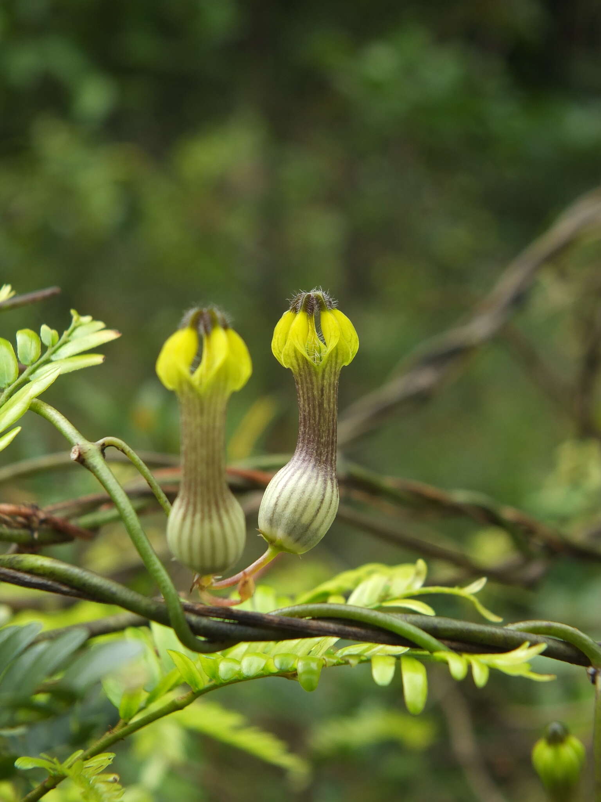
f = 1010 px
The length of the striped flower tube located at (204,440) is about 3.1 centimeters.
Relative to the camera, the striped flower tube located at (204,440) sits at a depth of 12.0 centimeters.
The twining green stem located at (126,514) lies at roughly 11.9 centimeters from the camera.
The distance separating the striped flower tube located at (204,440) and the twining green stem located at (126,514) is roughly 1.3 centimeters.
